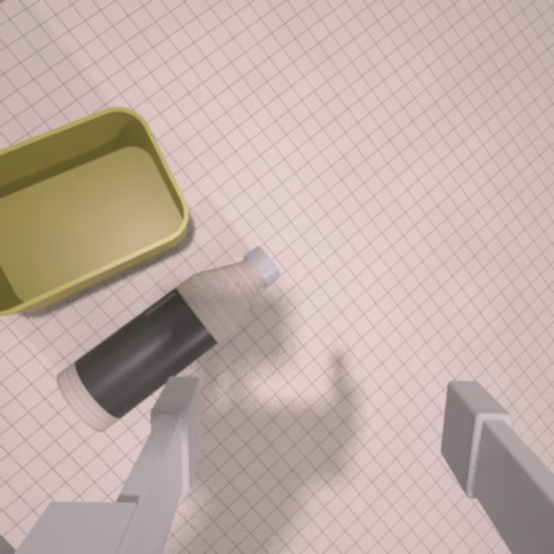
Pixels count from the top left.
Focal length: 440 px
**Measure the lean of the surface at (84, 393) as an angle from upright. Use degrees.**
77 degrees

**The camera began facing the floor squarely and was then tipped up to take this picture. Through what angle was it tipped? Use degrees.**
12 degrees

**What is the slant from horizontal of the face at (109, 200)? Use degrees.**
0 degrees

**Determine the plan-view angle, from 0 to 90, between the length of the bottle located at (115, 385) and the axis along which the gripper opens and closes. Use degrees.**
38 degrees

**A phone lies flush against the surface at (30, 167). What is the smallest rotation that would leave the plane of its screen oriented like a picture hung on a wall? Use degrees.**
0 degrees

